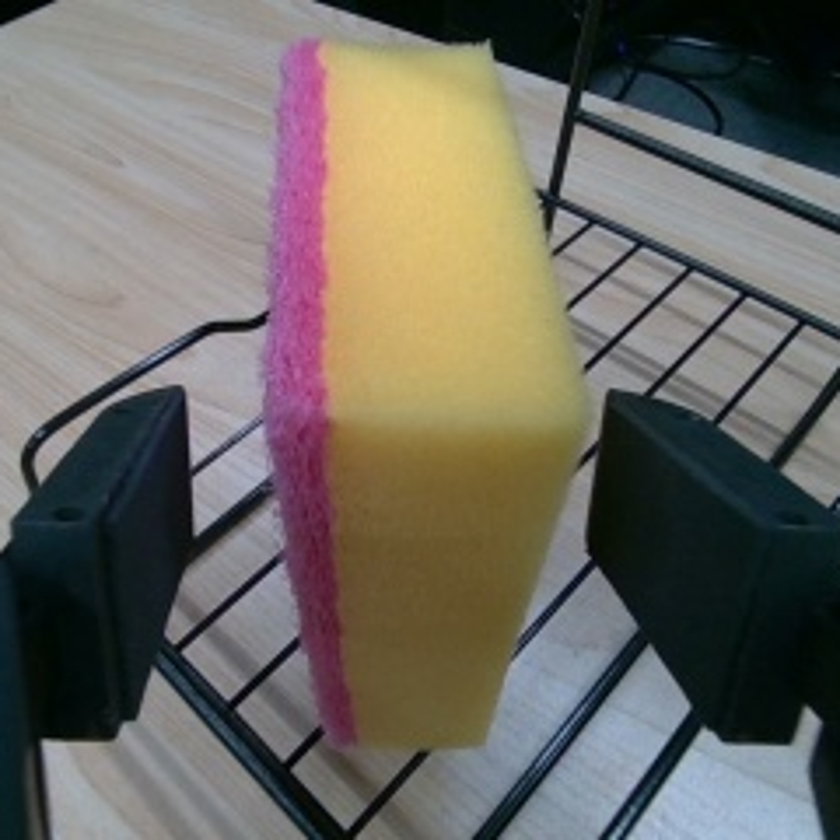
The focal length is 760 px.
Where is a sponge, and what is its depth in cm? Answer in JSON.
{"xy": [428, 411], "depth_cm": 6.7}
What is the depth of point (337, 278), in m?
0.076
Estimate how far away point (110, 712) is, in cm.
7.5
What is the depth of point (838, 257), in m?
0.286
